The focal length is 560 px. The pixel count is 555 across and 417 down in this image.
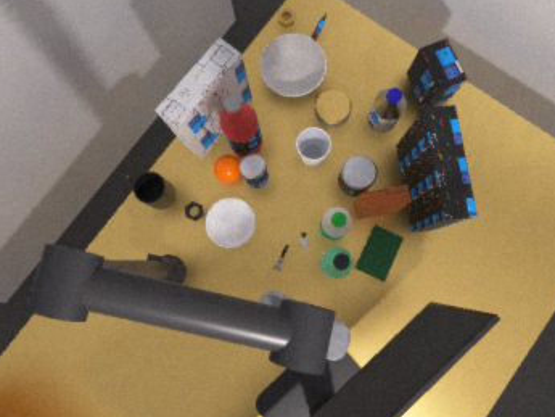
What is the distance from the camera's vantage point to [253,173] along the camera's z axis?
1140mm

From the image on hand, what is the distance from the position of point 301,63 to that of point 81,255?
90.5cm

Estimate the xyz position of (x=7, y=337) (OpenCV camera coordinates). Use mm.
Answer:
(-905, 427, 1887)

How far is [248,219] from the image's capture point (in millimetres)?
1255

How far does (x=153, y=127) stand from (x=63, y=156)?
1.463 feet

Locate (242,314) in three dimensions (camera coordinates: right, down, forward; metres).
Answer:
(-0.035, 0.102, 0.555)

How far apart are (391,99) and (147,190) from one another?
0.579m

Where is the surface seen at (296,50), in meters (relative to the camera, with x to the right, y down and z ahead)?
(0.046, -0.375, 1.294)

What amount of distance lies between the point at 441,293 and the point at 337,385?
0.966 feet

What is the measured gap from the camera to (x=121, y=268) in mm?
702

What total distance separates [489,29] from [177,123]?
2.641 ft

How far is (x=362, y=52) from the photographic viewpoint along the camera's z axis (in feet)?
4.269

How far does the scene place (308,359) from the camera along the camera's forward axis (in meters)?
0.559

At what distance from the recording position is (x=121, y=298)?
0.528 m

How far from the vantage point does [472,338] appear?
748mm

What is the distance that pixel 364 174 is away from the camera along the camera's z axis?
1.156 m

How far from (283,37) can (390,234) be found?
1.661 feet

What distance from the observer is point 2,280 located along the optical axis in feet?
5.786
